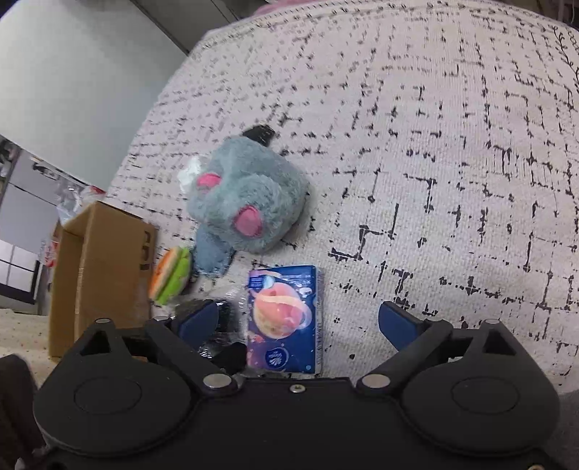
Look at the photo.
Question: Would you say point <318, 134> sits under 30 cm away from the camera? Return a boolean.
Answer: true

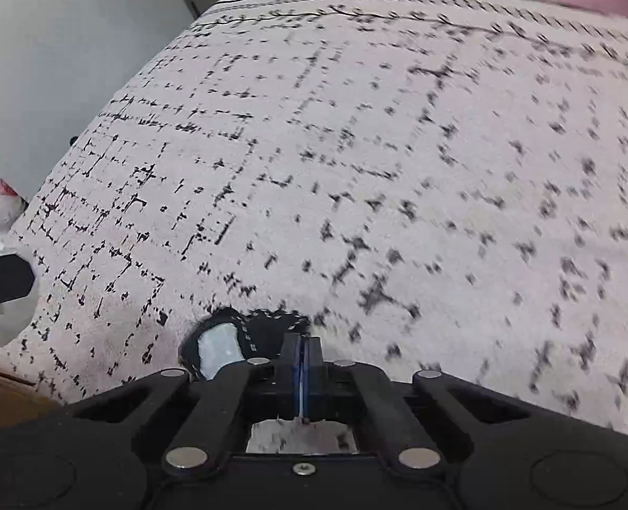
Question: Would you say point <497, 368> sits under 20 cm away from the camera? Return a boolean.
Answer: true

